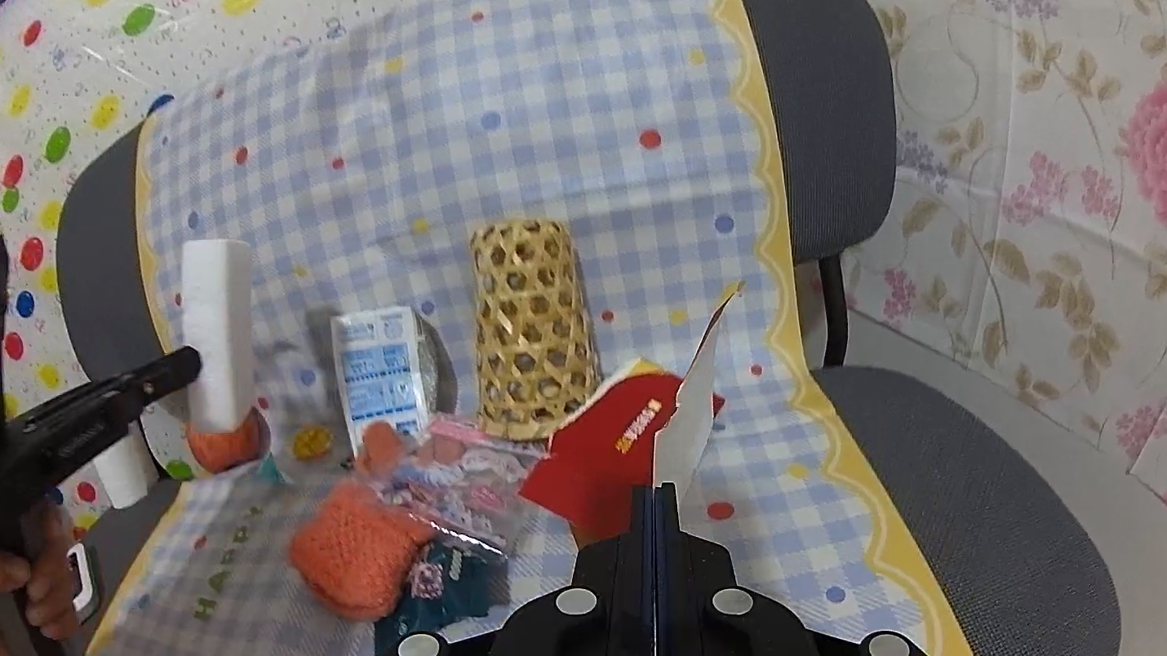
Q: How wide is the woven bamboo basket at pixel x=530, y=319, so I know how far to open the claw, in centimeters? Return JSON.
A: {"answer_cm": 7.7}
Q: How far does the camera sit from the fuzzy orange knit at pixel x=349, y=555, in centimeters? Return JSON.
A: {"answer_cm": 20.3}
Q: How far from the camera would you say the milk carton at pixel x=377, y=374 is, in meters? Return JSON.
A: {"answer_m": 0.337}
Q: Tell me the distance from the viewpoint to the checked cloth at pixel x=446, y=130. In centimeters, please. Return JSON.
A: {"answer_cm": 32.2}
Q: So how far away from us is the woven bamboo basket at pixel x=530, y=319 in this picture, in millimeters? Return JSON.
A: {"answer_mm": 305}
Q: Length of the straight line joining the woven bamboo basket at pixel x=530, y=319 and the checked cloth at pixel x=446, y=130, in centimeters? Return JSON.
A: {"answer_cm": 16.8}
